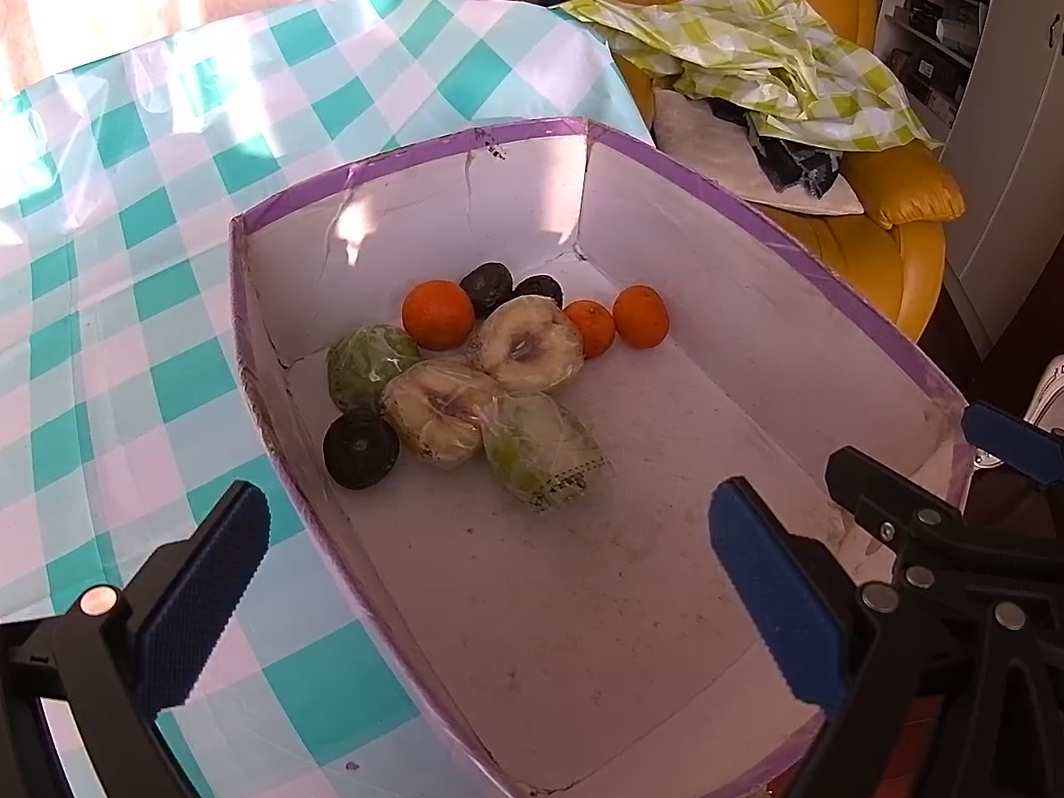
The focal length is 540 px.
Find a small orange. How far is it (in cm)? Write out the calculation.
Pixel: (437, 310)
Opposite edges: (401, 315), (474, 315)
Apparent size = 474 - 401 = 73 px
Actual size: about 4.4 cm
Depth = focal length * actual size / apparent size = 540 * 4.4 / 73 = 32.5 cm
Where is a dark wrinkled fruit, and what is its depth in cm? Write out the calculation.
Pixel: (359, 445)
Opposite edges: (361, 413), (361, 489)
Apparent size = 489 - 413 = 76 px
Actual size: about 3.9 cm
Depth = focal length * actual size / apparent size = 540 * 3.9 / 76 = 27.7 cm
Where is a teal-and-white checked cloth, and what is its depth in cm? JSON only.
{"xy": [87, 429], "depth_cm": 28.5}
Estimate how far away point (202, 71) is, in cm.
45.4
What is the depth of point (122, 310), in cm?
36.3
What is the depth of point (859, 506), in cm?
11.9
